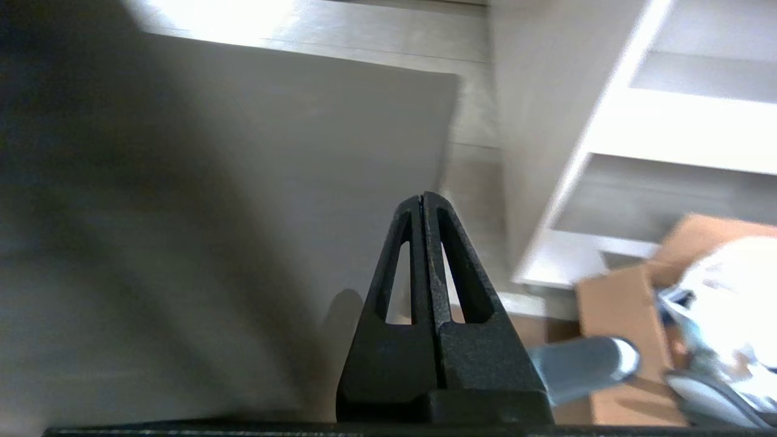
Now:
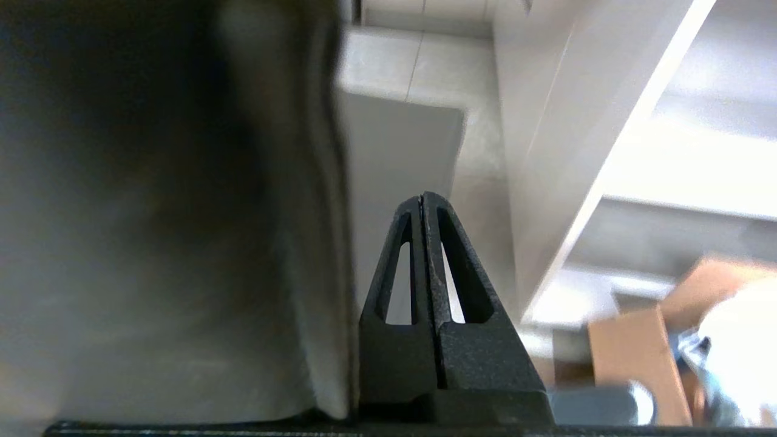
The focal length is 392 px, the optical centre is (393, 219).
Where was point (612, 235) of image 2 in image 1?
[603, 200]
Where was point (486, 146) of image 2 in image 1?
[480, 115]
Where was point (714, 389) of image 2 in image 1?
[695, 336]
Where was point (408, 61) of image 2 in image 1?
[404, 31]
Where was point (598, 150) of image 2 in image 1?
[587, 108]
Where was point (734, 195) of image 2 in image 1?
[719, 150]
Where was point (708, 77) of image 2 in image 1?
[700, 36]
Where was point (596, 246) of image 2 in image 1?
[586, 210]
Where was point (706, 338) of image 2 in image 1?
[690, 292]
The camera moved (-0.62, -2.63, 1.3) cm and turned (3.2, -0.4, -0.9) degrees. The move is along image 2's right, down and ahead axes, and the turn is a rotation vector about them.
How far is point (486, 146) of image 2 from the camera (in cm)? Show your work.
Match in image 1: (480, 115)
Lens distortion: small
Corrected for the turn = (480, 115) rotated by (-3.2, 0.4, 0.9) degrees = (483, 139)
Shift in y = 139 - 146 = -7 px, too small to triangulate
Depth ≈ 138.5 cm
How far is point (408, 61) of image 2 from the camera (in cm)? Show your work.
Match in image 1: (404, 31)
Lens distortion: small
Corrected for the turn = (404, 31) rotated by (-3.2, 0.4, 0.9) degrees = (409, 57)
Shift in y = 57 - 61 = -4 px, too small to triangulate
Depth ≈ 184.2 cm
